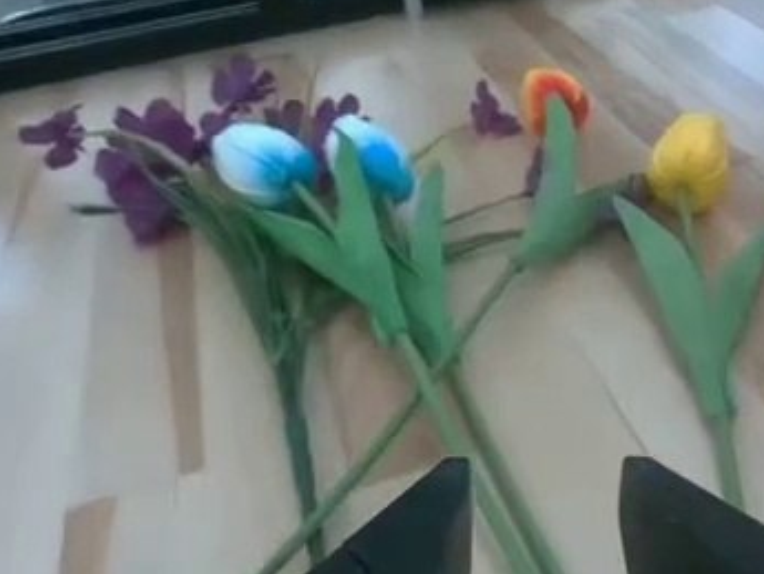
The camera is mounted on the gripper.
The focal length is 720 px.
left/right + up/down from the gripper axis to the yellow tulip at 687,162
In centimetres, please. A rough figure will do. 7 centimetres right, then 3 centimetres up
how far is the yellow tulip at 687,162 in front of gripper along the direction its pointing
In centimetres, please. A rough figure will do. 20 centimetres
